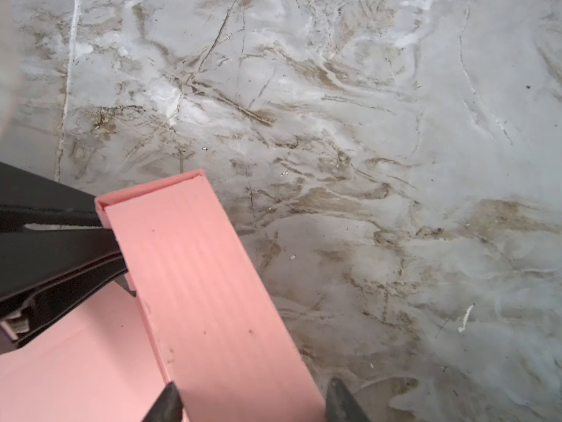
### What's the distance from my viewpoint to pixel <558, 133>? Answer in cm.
Maybe 25.0 centimetres.

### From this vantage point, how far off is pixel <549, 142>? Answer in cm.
The depth is 24.6 centimetres.

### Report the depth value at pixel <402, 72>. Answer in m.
Estimated at 0.267 metres.

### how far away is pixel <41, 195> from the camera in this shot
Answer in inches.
Pixel <41, 195> sits about 4.2 inches away.

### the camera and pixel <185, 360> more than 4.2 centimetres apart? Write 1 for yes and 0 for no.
1

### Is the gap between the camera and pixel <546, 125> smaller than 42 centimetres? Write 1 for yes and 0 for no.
1

